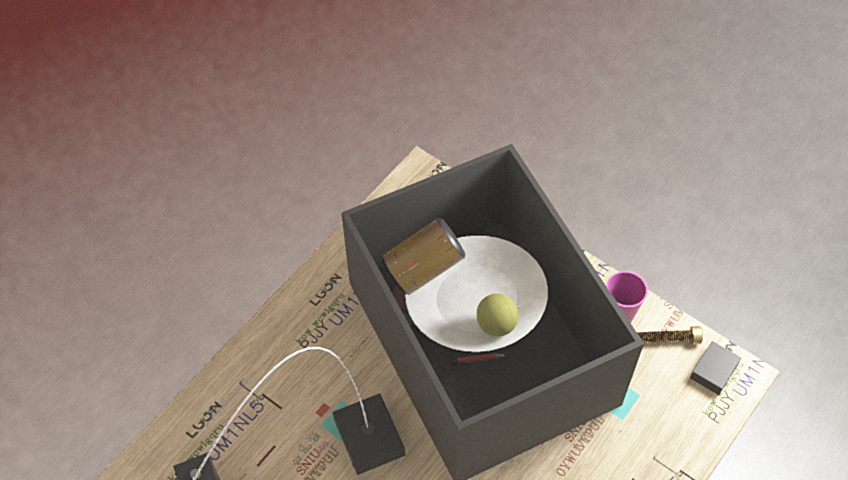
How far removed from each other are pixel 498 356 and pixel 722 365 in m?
0.361

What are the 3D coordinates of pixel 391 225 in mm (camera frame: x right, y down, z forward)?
(-53, -23, 1840)

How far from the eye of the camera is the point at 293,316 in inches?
75.27

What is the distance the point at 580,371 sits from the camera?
1615 mm

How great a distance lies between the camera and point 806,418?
97.38 inches

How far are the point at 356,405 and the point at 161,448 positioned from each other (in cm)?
31.4

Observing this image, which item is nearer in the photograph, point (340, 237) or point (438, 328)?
point (438, 328)

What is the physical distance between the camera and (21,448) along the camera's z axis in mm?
2442

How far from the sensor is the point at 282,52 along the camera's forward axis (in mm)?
3031

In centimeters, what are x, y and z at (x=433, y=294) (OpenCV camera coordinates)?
(1.5, 8.5, 178.2)

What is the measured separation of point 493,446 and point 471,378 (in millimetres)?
177

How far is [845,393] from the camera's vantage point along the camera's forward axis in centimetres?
250.4

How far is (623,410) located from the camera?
5.972 ft

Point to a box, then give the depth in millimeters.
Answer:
[715, 367], 1832 millimeters

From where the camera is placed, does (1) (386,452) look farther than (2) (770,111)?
No

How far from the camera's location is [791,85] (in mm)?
2966

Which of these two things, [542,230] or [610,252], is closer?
[542,230]

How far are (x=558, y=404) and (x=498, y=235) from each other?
0.409 metres

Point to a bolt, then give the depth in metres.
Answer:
(674, 335), 1.864 metres
